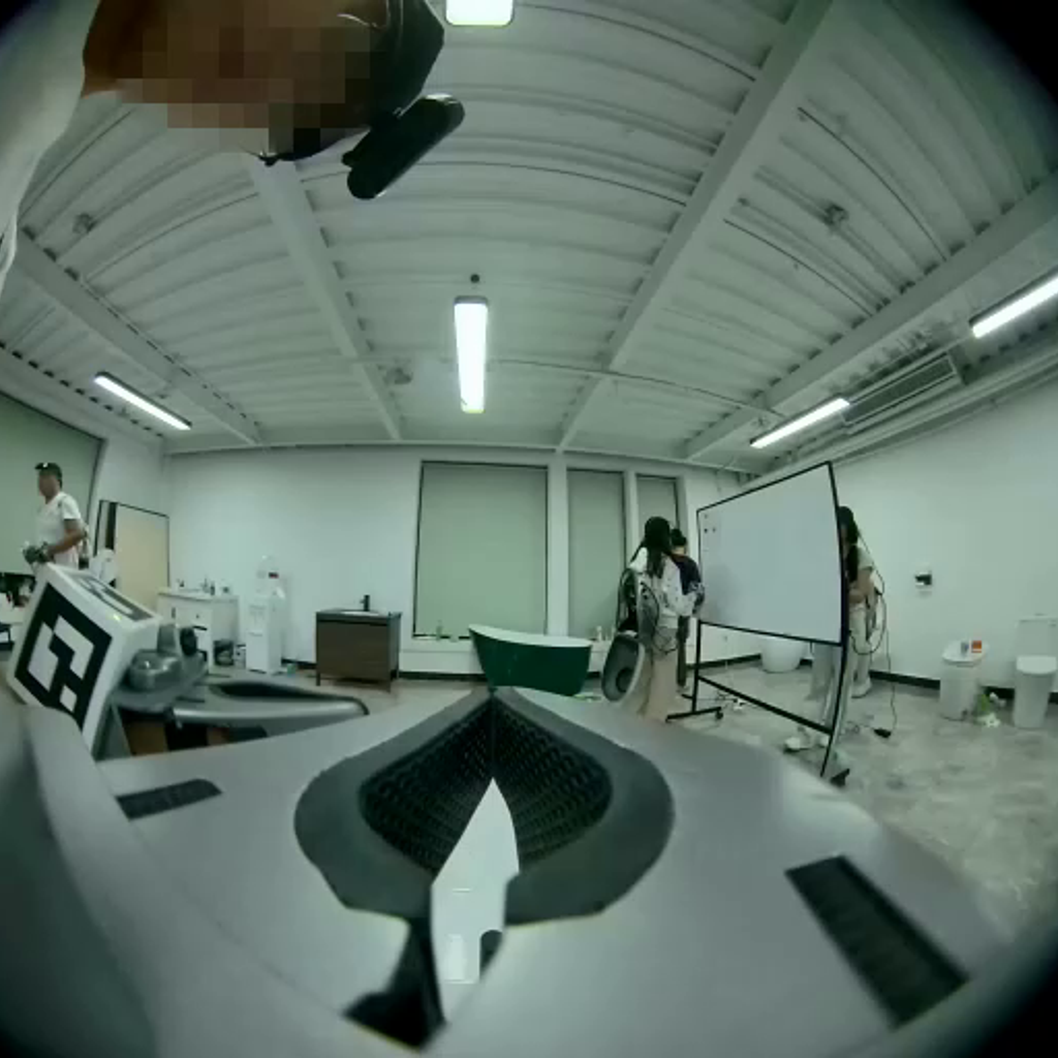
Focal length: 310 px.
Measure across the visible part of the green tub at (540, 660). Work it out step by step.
Real size ≈ 117.0 cm
Opposite edges: (478, 655), (587, 669)
Size in pixels = sqrt((587 - 478)^2 + (669 - 655)^2) = 110 px
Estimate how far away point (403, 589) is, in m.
3.814
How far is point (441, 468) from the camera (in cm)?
409.1
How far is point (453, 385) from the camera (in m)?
3.161
